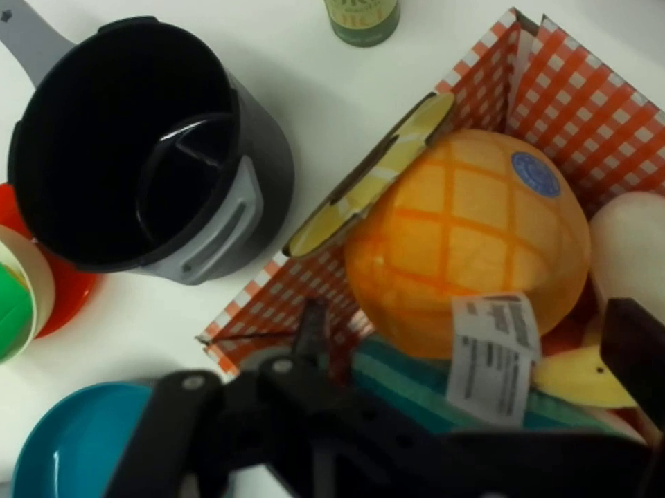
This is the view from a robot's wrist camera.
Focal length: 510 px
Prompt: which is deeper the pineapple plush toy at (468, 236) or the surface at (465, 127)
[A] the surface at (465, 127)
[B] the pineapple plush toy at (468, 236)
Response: A

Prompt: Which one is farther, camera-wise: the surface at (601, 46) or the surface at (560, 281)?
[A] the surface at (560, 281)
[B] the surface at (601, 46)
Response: B

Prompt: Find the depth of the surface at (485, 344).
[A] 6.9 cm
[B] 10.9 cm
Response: B

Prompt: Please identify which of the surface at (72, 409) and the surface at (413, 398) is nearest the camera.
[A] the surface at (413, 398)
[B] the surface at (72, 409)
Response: A

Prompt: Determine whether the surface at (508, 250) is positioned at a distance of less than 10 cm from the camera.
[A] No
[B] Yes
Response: A

